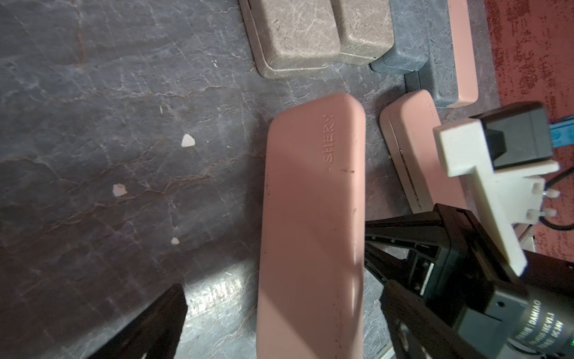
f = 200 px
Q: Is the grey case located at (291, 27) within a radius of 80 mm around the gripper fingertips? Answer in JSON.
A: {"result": false}
